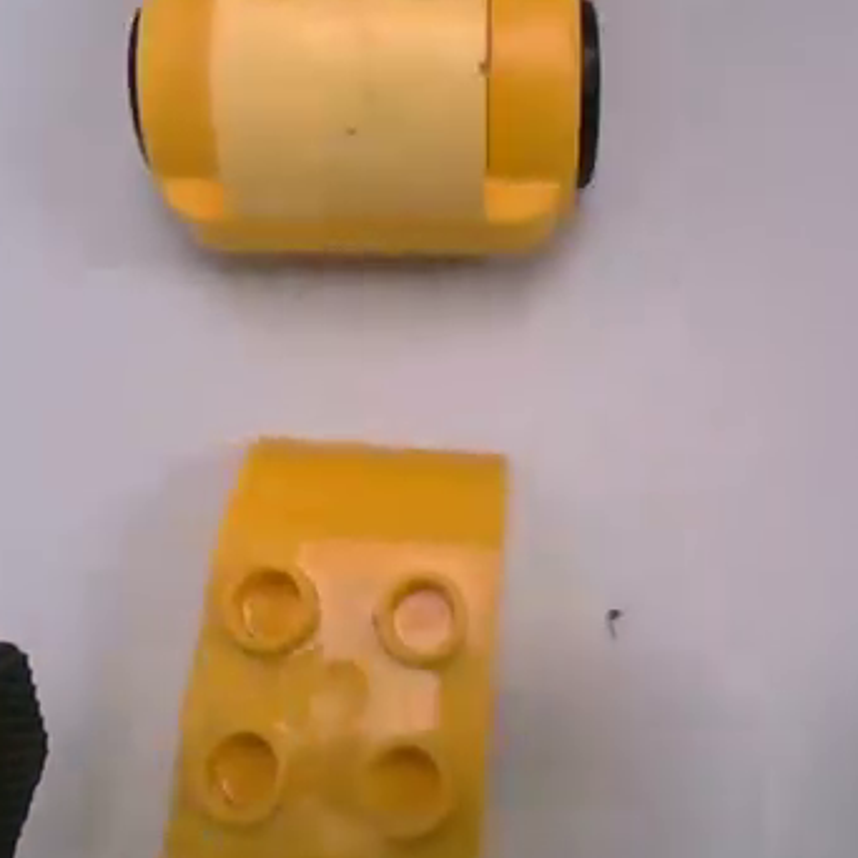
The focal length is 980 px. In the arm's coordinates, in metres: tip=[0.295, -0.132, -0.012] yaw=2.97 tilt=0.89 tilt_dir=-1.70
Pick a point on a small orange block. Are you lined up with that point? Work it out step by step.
Small orange block: at (337, 706)
Spot straight below the gripper: (513, 699)
Gap right in the image ~ -0.017 m
Gap up in the image ~ -0.001 m
Image right, in the arm's axes = (cos(yaw), sin(yaw)) = (cos(2.97), sin(2.97)) = (-0.985, 0.171)
Image up, in the arm's axes = (-sin(yaw), cos(yaw)) = (-0.171, -0.985)
Move = gap right * image right + gap up * image up = -0.017 * (-0.985, 0.171) + (-0.001) * (-0.171, -0.985) = (0.017, -0.002) m
New position = tip + move = (0.295, -0.132) + (0.017, -0.002) = (0.312, -0.134) m
Distance to move = sqrt(0.017**2 + (-0.002)**2) = 0.017 m
Lined up (within 0.02 m)? 0.017 < 0.02, so yes
